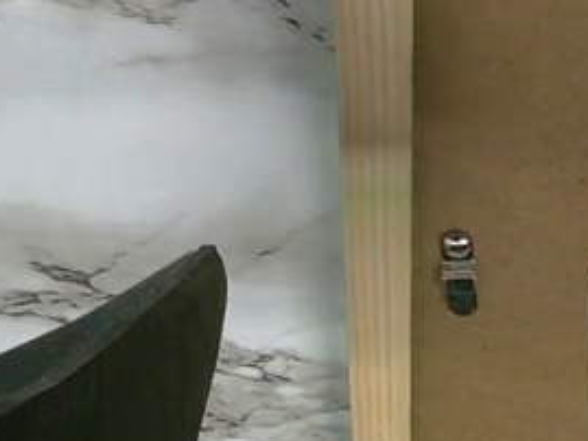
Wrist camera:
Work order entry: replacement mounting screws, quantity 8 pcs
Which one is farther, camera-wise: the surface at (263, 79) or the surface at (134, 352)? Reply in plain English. Of the surface at (263, 79) and the surface at (134, 352), the one sitting further away is the surface at (263, 79).
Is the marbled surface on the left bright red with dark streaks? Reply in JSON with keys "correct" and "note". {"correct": false, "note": "The marbled surface is whitish-grey with dark streaks, not bright red."}
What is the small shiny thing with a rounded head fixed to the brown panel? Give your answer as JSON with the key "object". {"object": "metal clip held by a screw"}
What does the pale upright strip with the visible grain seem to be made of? Wood
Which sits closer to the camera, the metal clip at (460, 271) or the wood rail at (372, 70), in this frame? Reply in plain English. Of the metal clip at (460, 271) and the wood rail at (372, 70), the lower depth value goes to the wood rail.
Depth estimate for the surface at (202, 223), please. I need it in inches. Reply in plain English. The surface at (202, 223) lies at roughly 8.4 in from the camera.
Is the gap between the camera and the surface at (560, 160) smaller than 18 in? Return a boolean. true
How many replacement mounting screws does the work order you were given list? 8 pcs
